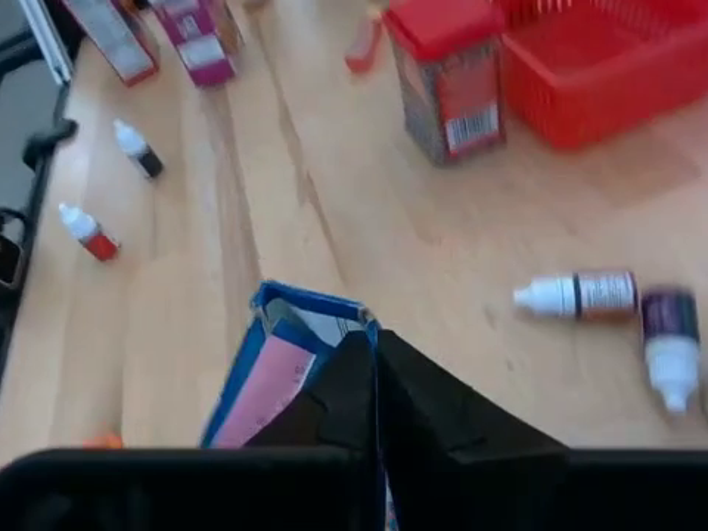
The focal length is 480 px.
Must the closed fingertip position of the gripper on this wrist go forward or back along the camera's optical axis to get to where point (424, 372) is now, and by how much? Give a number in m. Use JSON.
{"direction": "back", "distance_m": 0.027}

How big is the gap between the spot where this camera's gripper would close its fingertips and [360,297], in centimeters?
14.9

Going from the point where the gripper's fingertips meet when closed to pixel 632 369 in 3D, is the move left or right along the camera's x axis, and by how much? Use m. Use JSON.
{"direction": "right", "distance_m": 0.111}

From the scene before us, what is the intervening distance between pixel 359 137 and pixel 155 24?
1.306ft

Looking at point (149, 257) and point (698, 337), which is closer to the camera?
point (698, 337)

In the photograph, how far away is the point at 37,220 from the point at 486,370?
382 mm

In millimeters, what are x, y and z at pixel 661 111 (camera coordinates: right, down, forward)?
(168, -85, 272)

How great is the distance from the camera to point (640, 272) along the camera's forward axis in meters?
0.227

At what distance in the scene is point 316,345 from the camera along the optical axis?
11.6cm

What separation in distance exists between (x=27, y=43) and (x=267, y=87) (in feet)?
1.456

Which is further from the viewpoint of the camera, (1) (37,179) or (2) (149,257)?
(1) (37,179)

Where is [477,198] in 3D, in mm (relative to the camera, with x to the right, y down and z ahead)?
(70, -38, 277)

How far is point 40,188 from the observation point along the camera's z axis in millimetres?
422

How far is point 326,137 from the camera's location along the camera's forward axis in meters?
0.348

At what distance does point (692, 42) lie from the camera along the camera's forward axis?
232 millimetres

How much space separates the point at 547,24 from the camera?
0.351 m

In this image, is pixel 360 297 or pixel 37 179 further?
pixel 37 179

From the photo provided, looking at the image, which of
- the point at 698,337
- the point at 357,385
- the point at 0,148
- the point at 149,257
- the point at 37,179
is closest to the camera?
the point at 357,385

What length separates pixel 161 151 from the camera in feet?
1.306

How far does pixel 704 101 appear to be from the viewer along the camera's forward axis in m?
0.276

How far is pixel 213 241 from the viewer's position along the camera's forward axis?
31.6 cm

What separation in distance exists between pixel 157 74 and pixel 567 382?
0.480m

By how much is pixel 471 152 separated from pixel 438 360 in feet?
0.436

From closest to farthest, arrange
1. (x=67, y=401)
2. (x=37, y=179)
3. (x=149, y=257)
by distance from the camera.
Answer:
(x=67, y=401)
(x=149, y=257)
(x=37, y=179)

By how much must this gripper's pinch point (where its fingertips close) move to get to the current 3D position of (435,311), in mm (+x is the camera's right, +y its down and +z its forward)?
(38, 4, 132)

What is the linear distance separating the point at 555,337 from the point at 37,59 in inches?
28.96

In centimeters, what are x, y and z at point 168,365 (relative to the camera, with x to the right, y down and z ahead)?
(-10.6, 5.7, 26.5)
